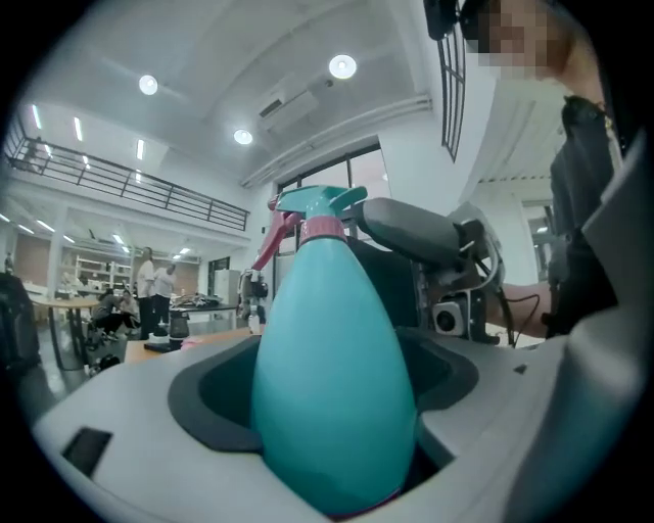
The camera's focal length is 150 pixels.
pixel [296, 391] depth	0.047 m
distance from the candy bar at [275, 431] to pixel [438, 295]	No candy bar in view
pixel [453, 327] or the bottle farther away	Pixel [453, 327]
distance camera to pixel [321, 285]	0.066 m
